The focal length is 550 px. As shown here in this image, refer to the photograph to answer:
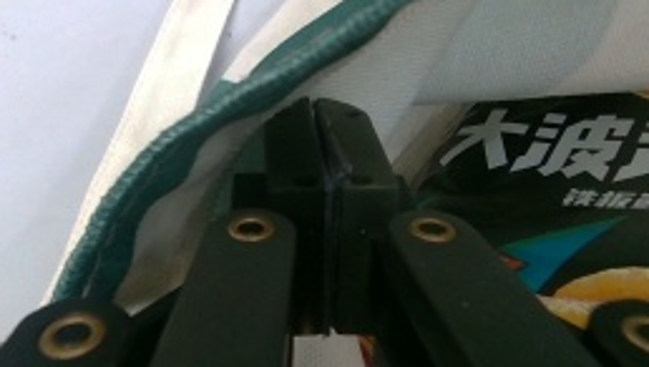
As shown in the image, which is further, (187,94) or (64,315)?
(187,94)

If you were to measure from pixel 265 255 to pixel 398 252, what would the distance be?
18 millimetres

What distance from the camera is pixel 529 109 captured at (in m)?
0.152

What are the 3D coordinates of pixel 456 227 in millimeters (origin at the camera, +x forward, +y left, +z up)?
(79, -18, -6)

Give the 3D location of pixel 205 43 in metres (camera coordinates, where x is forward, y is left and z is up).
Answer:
(0.225, 0.051, 0.059)

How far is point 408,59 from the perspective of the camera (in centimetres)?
11.8

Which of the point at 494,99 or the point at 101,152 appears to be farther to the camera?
the point at 101,152

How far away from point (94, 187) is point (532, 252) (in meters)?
0.162

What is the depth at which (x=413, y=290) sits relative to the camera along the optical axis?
6.9 cm

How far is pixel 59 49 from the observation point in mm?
237

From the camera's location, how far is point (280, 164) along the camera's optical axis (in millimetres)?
91

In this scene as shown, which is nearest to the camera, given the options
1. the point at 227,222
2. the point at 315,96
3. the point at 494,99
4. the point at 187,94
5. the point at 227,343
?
the point at 227,343

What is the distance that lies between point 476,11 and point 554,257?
0.054 m

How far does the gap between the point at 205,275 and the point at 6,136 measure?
198 millimetres

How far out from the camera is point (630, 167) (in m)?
0.125

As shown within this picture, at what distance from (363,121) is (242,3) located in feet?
0.496

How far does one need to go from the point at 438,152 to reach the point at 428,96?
0.067ft

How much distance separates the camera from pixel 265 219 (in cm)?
8.0

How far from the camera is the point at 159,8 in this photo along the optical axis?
24.5cm

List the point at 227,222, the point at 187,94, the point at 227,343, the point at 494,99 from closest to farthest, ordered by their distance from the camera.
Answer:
the point at 227,343 → the point at 227,222 → the point at 494,99 → the point at 187,94

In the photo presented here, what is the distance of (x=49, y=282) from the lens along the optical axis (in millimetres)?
198

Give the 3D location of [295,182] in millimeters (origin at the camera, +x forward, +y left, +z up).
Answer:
(87, 5, 0)

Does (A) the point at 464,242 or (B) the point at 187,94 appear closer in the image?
(A) the point at 464,242
